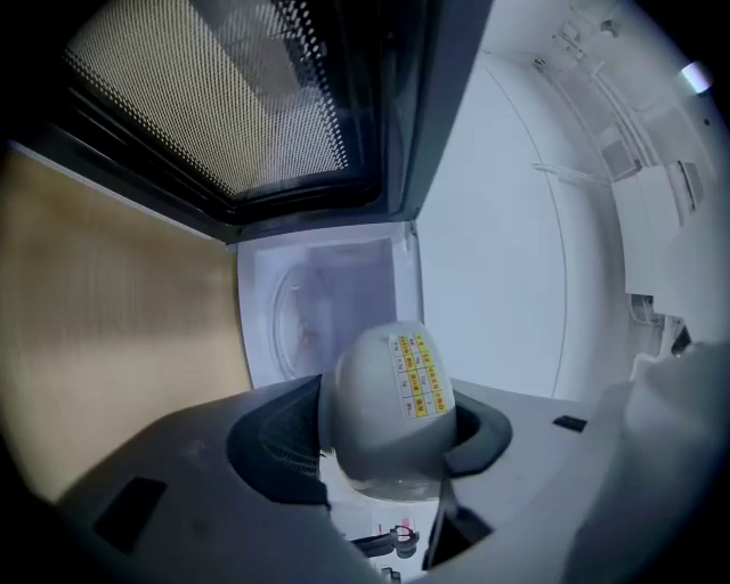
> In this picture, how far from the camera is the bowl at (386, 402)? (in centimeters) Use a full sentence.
From the lens, the bowl at (386, 402) is about 6.1 cm away.
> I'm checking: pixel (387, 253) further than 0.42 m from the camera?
No
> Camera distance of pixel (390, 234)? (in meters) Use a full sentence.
Seen from the camera, pixel (390, 234) lies at a depth of 0.178 m.
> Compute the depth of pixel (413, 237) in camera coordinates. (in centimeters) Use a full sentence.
Along the camera's viewing axis, pixel (413, 237) is 17.6 cm out.
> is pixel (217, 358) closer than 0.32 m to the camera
Yes
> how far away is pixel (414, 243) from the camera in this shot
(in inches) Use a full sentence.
Pixel (414, 243) is at a depth of 7.1 in.
